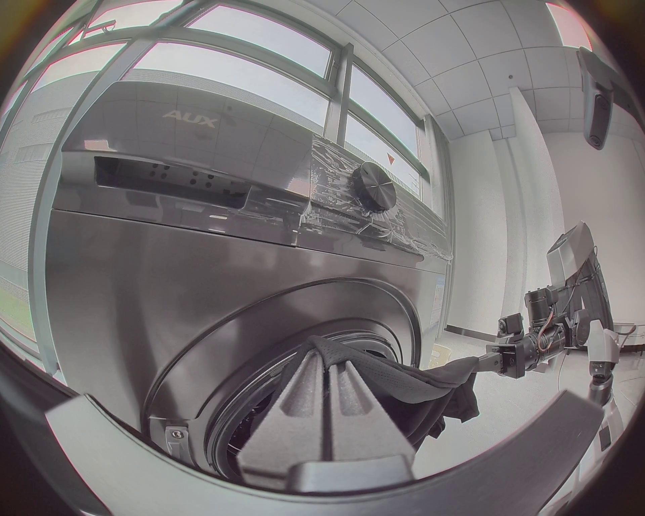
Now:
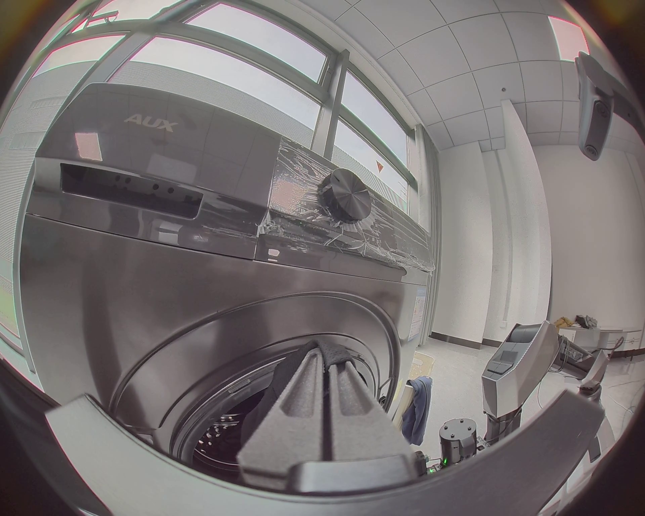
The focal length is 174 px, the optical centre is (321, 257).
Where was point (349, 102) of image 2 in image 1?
[357, 95]
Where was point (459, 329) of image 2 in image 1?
[474, 321]
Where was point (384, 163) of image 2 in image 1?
[395, 155]
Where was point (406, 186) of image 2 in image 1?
[418, 177]
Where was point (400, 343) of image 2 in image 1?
[422, 331]
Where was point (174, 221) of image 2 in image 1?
[221, 211]
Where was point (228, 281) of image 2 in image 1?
[273, 267]
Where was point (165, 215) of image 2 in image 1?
[211, 205]
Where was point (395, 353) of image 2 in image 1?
[417, 341]
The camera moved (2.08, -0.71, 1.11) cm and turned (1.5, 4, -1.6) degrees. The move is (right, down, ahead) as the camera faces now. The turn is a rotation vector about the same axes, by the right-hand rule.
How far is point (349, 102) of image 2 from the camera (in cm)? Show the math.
In image 1: (357, 95)
Lens distortion: too large to triangulate
Estimated depth ≈ 126.6 cm
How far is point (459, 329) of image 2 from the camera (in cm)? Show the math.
In image 1: (474, 321)
Lens distortion: too large to triangulate
Estimated depth ≈ 168.1 cm
